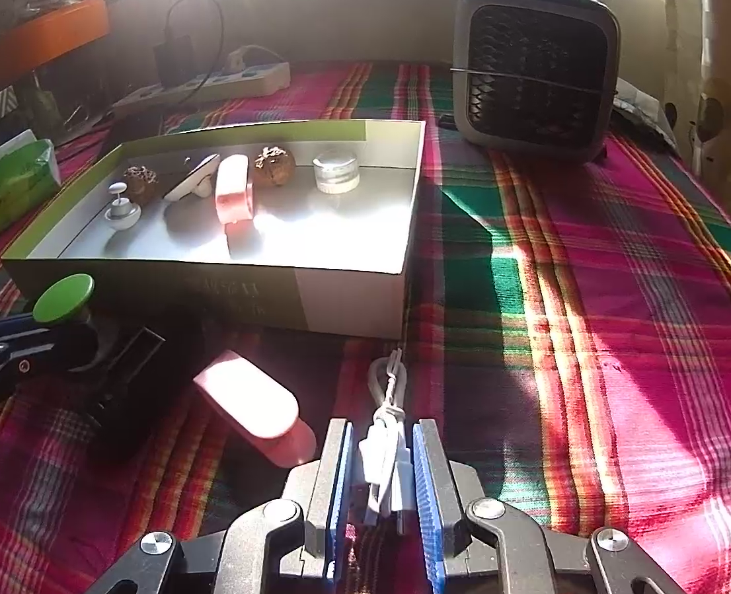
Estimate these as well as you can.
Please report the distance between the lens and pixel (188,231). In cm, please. 22.7
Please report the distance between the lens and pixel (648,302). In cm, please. 16.9
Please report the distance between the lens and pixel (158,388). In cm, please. 13.7
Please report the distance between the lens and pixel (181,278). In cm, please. 15.5
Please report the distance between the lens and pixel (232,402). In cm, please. 12.1
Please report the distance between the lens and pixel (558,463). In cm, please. 12.0
